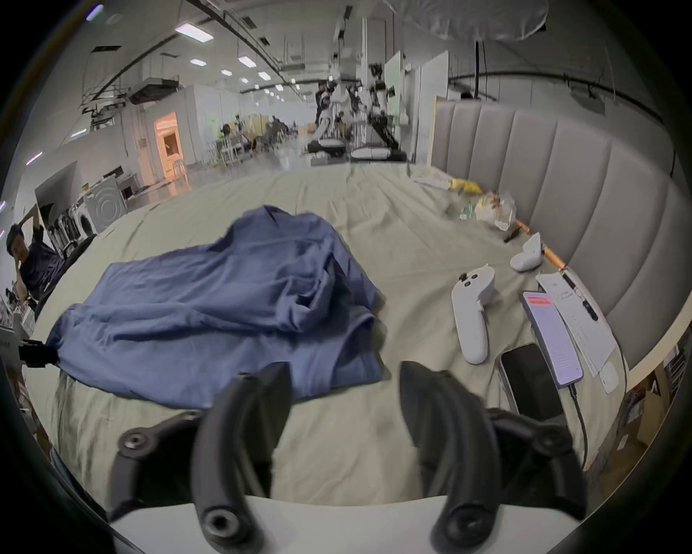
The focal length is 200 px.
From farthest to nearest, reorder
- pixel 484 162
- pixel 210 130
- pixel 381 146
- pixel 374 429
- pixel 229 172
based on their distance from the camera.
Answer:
pixel 210 130 > pixel 229 172 > pixel 381 146 > pixel 484 162 > pixel 374 429

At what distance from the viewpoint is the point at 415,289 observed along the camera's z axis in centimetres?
26.7

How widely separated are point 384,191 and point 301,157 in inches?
160.76

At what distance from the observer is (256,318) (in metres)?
0.212

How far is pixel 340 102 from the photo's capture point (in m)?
2.709

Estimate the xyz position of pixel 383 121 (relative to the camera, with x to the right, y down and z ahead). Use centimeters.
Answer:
(44.2, -187.3, 197.2)

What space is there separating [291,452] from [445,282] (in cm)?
27.7

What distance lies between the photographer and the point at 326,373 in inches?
6.84

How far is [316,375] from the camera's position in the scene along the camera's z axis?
173 millimetres

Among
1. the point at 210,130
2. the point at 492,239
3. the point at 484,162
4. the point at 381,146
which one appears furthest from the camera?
the point at 210,130

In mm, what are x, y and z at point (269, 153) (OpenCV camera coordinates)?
(-2036, -3279, 4557)

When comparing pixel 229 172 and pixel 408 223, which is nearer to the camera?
pixel 408 223

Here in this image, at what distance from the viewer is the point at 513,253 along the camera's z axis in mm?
334

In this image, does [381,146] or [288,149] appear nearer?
[381,146]

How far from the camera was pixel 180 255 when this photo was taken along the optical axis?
0.322 meters

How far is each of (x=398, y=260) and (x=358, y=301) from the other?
11.2 centimetres

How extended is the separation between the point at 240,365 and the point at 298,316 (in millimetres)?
86

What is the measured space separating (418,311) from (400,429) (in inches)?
5.47

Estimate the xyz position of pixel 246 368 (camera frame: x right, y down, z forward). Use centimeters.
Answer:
(-10.4, 9.5, 18.4)

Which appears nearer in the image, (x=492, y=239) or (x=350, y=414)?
(x=350, y=414)

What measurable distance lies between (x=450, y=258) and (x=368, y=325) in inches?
7.74

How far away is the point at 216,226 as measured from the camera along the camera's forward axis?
41.9cm

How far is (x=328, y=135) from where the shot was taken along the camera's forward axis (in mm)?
3314
